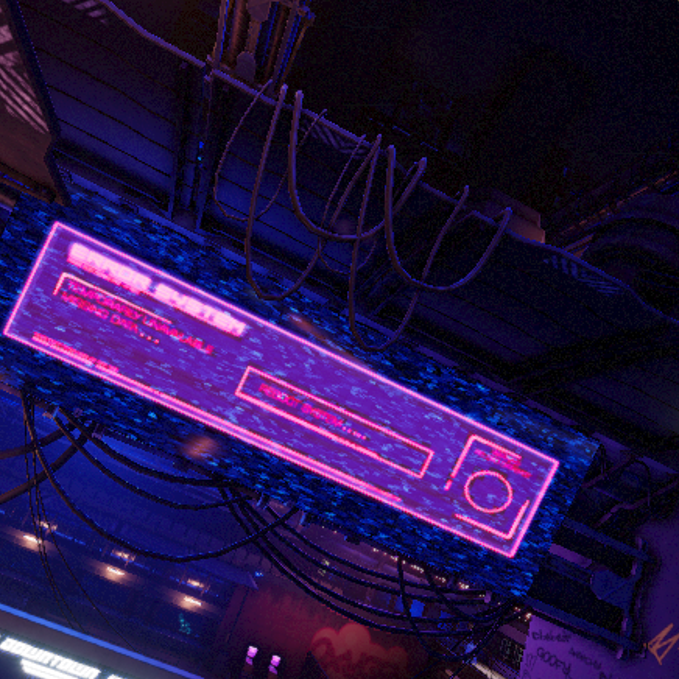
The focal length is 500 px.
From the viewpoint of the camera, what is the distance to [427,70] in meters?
71.5

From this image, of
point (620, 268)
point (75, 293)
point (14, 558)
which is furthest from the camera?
point (14, 558)

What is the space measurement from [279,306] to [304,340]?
3.06ft

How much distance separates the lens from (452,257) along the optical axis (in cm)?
900

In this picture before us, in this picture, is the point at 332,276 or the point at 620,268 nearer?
the point at 332,276

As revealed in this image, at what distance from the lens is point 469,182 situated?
225 ft

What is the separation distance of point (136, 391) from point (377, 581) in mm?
29097

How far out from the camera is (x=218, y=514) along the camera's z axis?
3146 cm

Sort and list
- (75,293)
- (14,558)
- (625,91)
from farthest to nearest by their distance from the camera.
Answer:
(625,91), (14,558), (75,293)

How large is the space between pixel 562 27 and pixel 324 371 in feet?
223

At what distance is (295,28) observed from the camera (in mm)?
15953

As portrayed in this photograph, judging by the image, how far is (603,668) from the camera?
46.5ft

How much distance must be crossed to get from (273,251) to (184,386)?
3501mm

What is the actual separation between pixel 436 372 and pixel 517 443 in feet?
8.66

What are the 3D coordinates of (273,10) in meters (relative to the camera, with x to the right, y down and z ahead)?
(-2.21, -10.79, 15.99)

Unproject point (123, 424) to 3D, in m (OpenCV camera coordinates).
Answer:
(-4.63, 1.80, 10.33)

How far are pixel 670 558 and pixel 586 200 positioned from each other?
140 feet

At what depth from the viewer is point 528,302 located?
31.2 ft

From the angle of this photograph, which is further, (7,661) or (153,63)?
(7,661)

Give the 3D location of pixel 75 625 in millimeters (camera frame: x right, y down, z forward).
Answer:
(-13753, 14808, 25036)

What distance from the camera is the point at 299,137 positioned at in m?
7.35

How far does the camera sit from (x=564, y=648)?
50.7 feet

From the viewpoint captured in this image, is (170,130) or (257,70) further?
(257,70)
